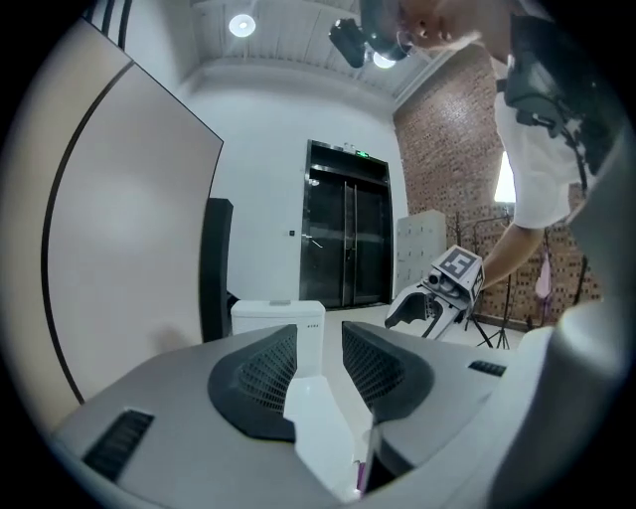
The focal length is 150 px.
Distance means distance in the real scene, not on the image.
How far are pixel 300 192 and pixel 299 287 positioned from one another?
164.6 centimetres

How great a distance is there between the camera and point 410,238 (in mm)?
2634

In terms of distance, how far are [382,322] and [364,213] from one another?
2.144 metres

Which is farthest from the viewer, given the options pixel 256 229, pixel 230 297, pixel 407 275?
pixel 407 275

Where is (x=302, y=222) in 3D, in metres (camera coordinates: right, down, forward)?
(-0.291, -0.489, 2.517)

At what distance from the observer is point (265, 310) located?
521 mm

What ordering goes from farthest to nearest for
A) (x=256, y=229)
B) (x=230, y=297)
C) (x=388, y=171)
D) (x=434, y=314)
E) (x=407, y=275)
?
(x=388, y=171), (x=407, y=275), (x=256, y=229), (x=230, y=297), (x=434, y=314)

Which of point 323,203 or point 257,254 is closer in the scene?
point 257,254

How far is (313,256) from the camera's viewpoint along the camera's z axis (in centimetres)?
268.1

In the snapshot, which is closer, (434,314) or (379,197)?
(434,314)

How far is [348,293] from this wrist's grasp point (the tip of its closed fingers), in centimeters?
291.1

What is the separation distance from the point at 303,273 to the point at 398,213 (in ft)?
8.163

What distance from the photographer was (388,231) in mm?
3016

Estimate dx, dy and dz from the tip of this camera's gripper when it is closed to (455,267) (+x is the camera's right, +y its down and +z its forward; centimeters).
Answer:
(22.6, -2.4, 9.6)

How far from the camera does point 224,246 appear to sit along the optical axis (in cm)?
96.0

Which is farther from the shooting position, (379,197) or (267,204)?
(379,197)

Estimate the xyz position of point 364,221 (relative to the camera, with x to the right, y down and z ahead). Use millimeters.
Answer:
(937, -625, 3054)

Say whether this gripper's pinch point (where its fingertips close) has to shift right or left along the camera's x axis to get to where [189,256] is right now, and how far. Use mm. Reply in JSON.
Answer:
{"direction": "left", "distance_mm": 838}

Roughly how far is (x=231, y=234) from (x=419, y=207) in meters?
3.675

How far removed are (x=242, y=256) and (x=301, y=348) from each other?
203.8 centimetres

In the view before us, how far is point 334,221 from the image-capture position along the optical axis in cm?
284.5

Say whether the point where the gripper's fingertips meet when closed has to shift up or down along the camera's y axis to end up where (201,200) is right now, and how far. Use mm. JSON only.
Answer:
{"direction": "up", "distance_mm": 405}

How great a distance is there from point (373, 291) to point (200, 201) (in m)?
3.186

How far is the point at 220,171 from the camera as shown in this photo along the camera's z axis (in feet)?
6.928

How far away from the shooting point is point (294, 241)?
245.8 centimetres

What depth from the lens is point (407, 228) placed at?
106.21 inches

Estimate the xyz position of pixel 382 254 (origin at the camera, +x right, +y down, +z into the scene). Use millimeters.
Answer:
(1368, 92, 3147)
